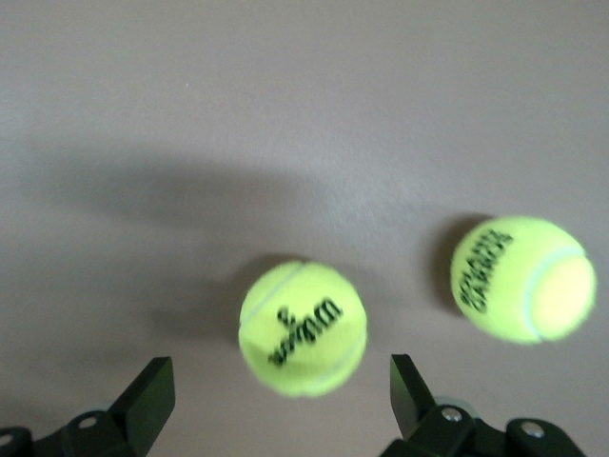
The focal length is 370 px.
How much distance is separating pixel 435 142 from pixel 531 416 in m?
0.202

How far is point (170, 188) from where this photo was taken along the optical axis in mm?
222

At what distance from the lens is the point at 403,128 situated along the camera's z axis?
23.0cm

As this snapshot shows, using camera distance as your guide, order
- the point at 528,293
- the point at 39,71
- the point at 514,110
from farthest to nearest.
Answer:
the point at 514,110
the point at 39,71
the point at 528,293

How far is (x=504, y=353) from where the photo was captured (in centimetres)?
24.9

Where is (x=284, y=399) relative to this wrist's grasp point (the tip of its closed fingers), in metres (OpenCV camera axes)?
(-0.004, 0.051, 0.076)

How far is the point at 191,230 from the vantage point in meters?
0.225

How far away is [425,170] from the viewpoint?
233mm

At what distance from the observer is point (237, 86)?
0.220m

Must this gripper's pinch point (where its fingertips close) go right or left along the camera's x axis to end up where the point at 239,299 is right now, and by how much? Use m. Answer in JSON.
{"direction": "left", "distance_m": 0.032}

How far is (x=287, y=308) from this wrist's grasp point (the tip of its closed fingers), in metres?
0.027

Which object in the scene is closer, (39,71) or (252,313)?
(252,313)

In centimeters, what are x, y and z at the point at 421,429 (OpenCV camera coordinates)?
(3.1, 5.4, 9.9)

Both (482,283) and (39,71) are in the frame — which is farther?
(39,71)

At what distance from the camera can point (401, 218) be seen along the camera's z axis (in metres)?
0.235

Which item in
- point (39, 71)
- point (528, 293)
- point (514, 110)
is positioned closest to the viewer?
point (528, 293)

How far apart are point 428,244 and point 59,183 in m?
0.229

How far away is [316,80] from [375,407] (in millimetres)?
215

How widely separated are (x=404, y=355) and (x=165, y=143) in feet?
0.578

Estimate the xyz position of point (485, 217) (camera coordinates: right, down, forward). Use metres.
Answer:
(0.117, -0.008, 0.239)

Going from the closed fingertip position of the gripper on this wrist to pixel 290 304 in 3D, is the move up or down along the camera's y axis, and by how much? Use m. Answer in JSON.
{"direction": "up", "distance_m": 0.023}

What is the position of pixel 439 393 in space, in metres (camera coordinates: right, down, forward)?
(0.090, 0.111, 0.249)

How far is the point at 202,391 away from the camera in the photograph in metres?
0.236

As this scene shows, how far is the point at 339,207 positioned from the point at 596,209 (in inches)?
6.86

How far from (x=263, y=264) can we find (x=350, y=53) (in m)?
0.140

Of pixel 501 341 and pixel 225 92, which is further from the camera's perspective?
pixel 501 341

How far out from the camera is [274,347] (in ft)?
0.581
